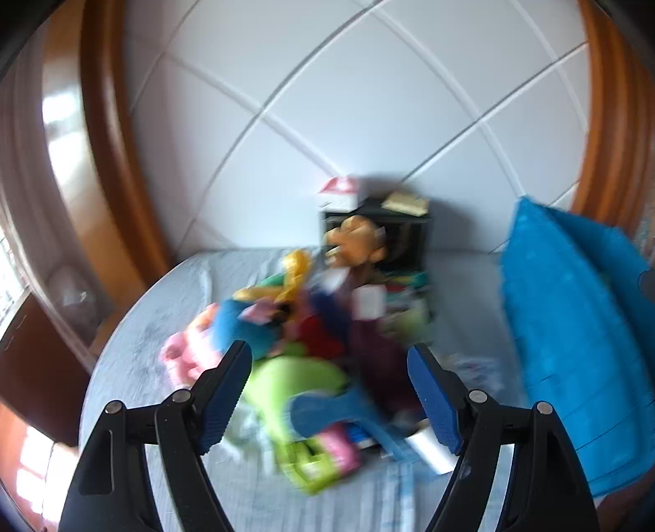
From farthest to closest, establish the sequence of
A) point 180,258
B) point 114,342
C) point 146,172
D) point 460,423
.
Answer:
point 180,258 > point 146,172 > point 114,342 > point 460,423

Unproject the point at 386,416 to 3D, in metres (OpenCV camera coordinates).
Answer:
(0.089, 0.226, 0.331)

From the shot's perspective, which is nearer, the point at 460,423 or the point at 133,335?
the point at 460,423

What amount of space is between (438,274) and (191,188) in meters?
0.774

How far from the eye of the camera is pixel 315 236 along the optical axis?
0.764m

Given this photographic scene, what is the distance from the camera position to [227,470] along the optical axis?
29.7 centimetres

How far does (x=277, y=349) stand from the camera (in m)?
0.364

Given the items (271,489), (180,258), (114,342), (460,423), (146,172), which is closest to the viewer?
(460,423)

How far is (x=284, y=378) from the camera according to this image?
0.997 feet

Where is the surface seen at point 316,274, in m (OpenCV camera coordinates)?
(-0.022, 0.018, 0.524)

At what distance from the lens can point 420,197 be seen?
2.108ft

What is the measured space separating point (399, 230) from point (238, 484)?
0.613 metres

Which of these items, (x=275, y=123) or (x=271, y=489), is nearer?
(x=271, y=489)

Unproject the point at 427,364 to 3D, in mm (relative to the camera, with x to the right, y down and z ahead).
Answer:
(40, 39, 91)

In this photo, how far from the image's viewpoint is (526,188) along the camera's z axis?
58.3 centimetres

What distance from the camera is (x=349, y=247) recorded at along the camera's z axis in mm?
515

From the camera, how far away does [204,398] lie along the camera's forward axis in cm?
7.1

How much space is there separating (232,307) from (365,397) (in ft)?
0.781

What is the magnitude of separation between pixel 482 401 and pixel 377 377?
0.293m

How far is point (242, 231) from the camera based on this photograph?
2.532 feet

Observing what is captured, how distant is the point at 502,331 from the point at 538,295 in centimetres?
19.5

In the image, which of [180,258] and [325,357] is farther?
[180,258]

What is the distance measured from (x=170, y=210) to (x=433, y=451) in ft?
3.077
